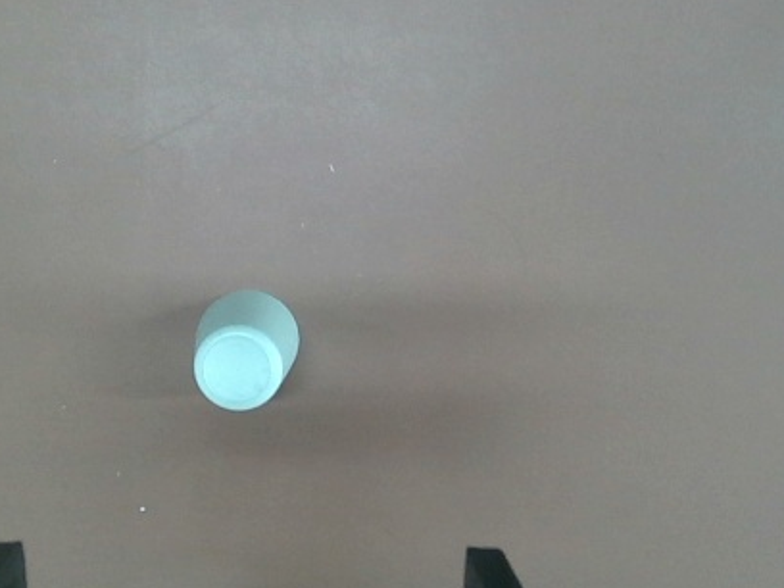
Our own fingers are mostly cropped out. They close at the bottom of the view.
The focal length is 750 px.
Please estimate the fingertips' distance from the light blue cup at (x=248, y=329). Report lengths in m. 0.307 m
